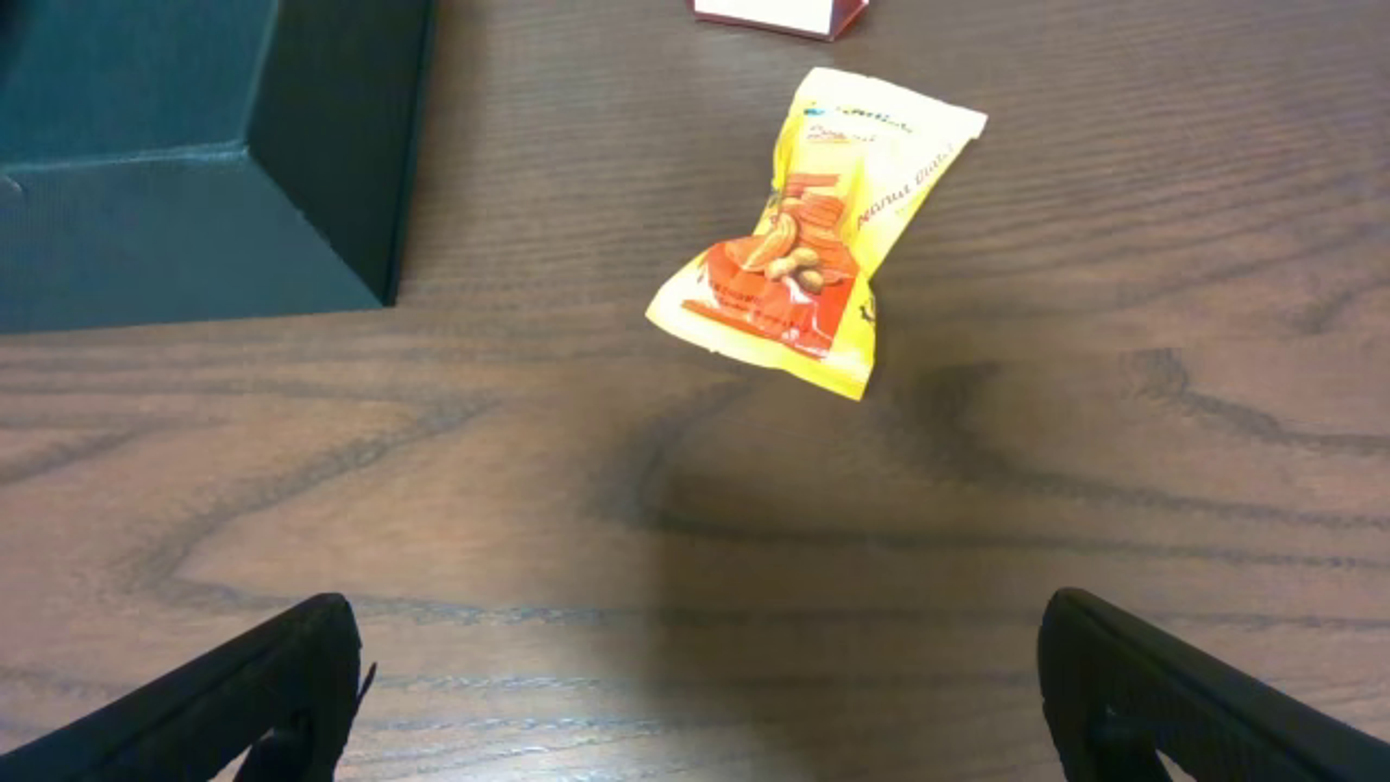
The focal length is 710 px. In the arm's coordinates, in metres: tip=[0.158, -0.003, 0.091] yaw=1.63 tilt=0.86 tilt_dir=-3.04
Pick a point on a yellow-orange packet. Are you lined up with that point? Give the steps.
Yellow-orange packet: pixel (769, 296)
Where the gripper would land, going straight down: (708, 677)
Offset right in the image ≈ 0.019 m
Offset up in the image ≈ 0.098 m
Image right, in the arm's axes = (cos(yaw), sin(yaw)) = (cos(1.63), sin(1.63)) = (-0.059, 0.998)
Image up, in the arm's axes = (-sin(yaw), cos(yaw)) = (-0.998, -0.059)
Move = offset right · image right + offset up · image up = 0.019 · (-0.059, 0.998) + 0.098 · (-0.998, -0.059) = (-0.099, 0.013) m
Target = tip + move = (0.158, -0.003) + (-0.099, 0.013) = (0.059, 0.010) m
Distance to move = √((-0.099)² + 0.013²) = 0.100 m
Lined up (within 0.02 m)? 0.100 ≥ 0.02, so no
